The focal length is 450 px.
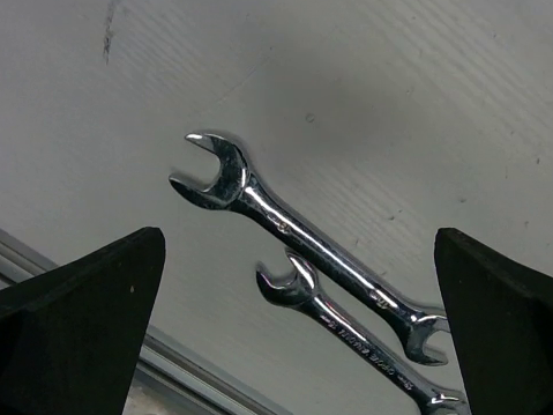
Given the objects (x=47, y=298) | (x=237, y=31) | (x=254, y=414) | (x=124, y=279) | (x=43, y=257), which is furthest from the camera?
(x=254, y=414)

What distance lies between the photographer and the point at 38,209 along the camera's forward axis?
0.235 metres

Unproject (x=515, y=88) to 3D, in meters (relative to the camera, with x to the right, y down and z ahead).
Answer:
(0.111, -0.055, 0.197)

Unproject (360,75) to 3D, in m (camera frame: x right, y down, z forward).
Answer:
(0.038, -0.060, 0.200)

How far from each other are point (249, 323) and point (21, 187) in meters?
0.135

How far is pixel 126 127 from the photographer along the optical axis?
0.709ft

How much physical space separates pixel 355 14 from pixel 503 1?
0.065m

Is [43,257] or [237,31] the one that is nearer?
[237,31]

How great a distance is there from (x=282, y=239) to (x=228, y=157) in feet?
0.163

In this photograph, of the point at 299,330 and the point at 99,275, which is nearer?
the point at 99,275

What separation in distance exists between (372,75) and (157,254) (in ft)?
0.398

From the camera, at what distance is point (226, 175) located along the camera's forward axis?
21.9 cm

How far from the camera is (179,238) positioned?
23.6 cm

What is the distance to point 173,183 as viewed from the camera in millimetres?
223

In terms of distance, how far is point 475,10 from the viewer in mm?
186

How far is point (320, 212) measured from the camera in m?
0.226

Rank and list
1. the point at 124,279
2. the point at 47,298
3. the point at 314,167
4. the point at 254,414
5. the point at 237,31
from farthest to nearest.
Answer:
the point at 254,414
the point at 314,167
the point at 237,31
the point at 124,279
the point at 47,298

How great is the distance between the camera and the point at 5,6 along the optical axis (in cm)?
20.0

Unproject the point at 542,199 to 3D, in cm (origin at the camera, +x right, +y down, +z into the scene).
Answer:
(13.4, -0.4, 21.6)

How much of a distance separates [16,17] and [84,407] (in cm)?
17.4

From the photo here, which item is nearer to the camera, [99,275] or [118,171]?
[99,275]

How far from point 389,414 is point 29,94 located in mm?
261

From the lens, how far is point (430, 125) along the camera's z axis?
0.676ft
